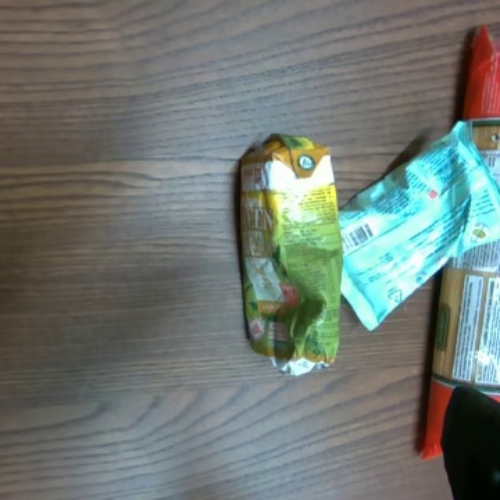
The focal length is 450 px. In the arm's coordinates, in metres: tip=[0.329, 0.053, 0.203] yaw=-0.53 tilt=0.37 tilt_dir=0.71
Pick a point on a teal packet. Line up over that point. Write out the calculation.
Teal packet: at (429, 213)
Spot straight below the gripper: (158, 266)
Gap right in the picture ~ 0.174 m
Gap up in the picture ~ 0.039 m
Picture right, in the arm's axes = (cos(yaw), sin(yaw)) = (cos(-0.53), sin(-0.53)) = (0.863, -0.506)
Picture up, in the arm's axes = (-sin(yaw), cos(yaw)) = (0.506, 0.863)
Move = gap right * picture right + gap up * picture up = 0.174 * (0.863, -0.506) + 0.039 * (0.506, 0.863) = (0.170, -0.054) m
Goal = tip + move = (0.329, 0.053) + (0.170, -0.054) = (0.499, -0.001) m
Distance to move = sqrt(0.170**2 + (-0.054)**2) = 0.178 m
Lined up before the move (within 0.02 m)? 0.178 >= 0.02, so no
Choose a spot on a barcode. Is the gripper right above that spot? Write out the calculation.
Barcode: at (356, 238)
Spot straight below the gripper: (158, 266)
Gap right in the picture ~ 0.130 m
Gap up in the picture ~ 0.022 m
Picture right, in the arm's axes = (cos(yaw), sin(yaw)) = (cos(-0.53), sin(-0.53)) = (0.863, -0.506)
Picture up, in the arm's axes = (-sin(yaw), cos(yaw)) = (0.506, 0.863)
Move = gap right * picture right + gap up * picture up = 0.130 * (0.863, -0.506) + 0.022 * (0.506, 0.863) = (0.123, -0.047) m
Goal = tip + move = (0.329, 0.053) + (0.123, -0.047) = (0.452, 0.006) m
Distance to move = sqrt(0.123**2 + (-0.047)**2) = 0.132 m
Lined up (within 0.02 m)? 0.132 >= 0.02, so no
